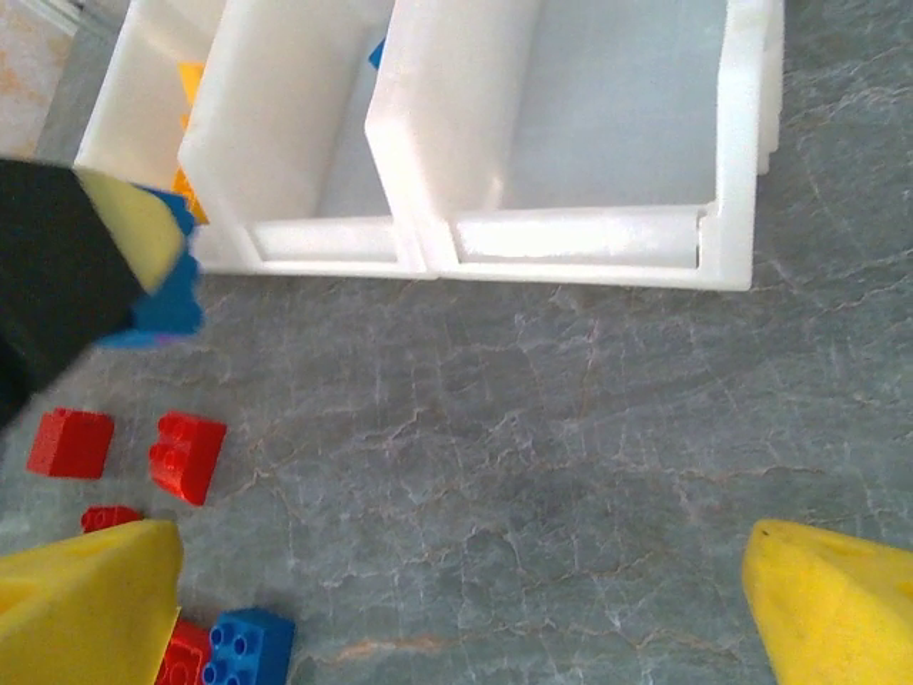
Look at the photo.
The distance from the camera to the blue lego @ (251, 641) is 24.7 cm.
For the red lego @ (186, 453), the width is 3.5 cm.
The z-distance from the camera to the red lego @ (186, 453) is 30.4 cm.
